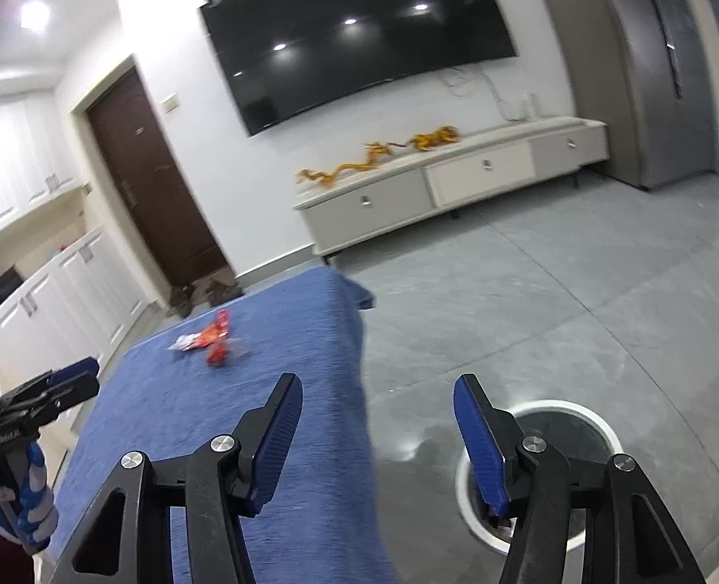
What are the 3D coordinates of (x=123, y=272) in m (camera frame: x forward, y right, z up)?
(2.243, -2.035, 0.176)

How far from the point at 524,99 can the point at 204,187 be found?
1972 millimetres

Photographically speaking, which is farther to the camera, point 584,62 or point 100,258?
point 100,258

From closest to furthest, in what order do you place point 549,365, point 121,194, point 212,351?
point 212,351 → point 549,365 → point 121,194

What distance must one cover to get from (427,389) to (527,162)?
1310mm

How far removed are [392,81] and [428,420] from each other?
5.152ft

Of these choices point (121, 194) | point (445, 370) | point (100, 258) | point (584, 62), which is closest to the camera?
point (445, 370)

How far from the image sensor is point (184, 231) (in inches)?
96.29

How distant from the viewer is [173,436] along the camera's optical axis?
373mm

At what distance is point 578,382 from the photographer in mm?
671

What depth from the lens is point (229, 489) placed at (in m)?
0.065

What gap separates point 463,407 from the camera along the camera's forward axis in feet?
0.339

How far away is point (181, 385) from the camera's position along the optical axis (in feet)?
1.543

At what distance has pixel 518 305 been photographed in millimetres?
997

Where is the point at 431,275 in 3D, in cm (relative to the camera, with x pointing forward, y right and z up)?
(135.0, 30.5, 7.2)

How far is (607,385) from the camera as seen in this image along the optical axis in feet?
2.031

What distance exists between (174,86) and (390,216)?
1.486 meters

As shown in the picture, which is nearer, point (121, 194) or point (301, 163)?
point (301, 163)

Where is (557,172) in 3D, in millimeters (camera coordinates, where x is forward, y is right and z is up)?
(1465, 1084, 674)

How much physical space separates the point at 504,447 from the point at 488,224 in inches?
64.23

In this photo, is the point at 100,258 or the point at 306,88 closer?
the point at 306,88

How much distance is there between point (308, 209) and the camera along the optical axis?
4.945 feet

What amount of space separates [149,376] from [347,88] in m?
1.537
